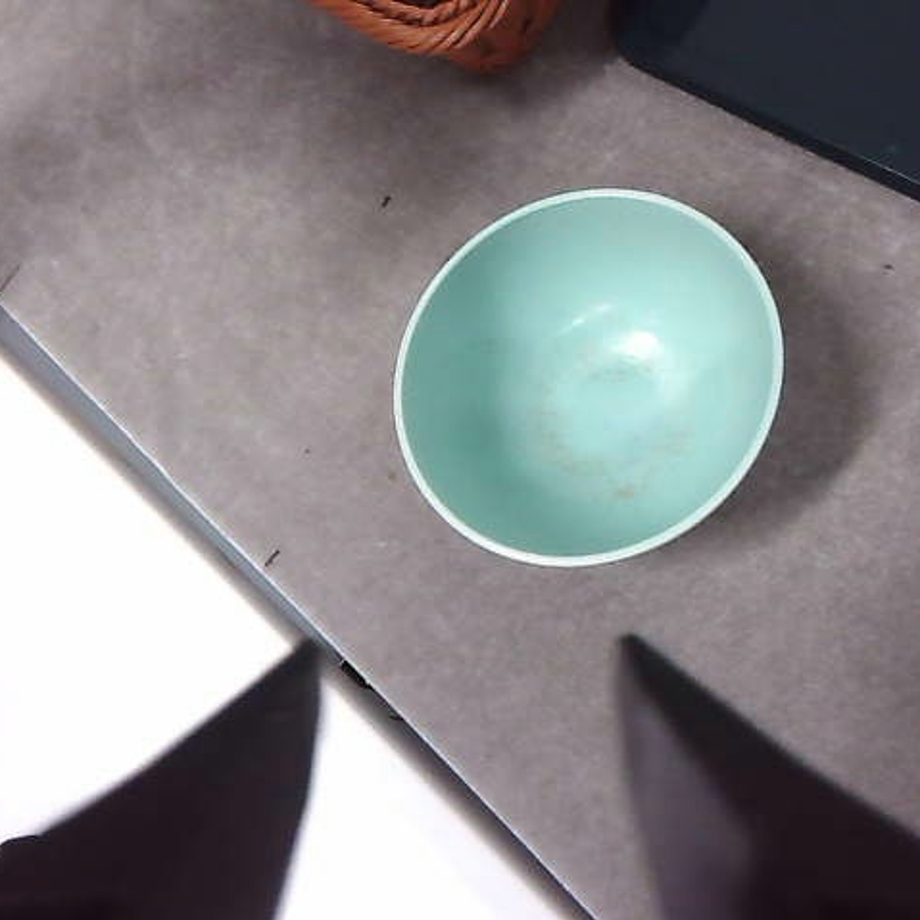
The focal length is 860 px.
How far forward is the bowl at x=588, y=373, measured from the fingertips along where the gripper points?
It's 201 millimetres.
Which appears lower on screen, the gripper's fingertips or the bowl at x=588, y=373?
In the picture, the gripper's fingertips appear lower than the bowl at x=588, y=373.
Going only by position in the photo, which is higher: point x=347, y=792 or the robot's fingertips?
In the photo, the robot's fingertips appear higher than point x=347, y=792.
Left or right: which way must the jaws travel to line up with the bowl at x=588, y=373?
It's right for the bowl at x=588, y=373.
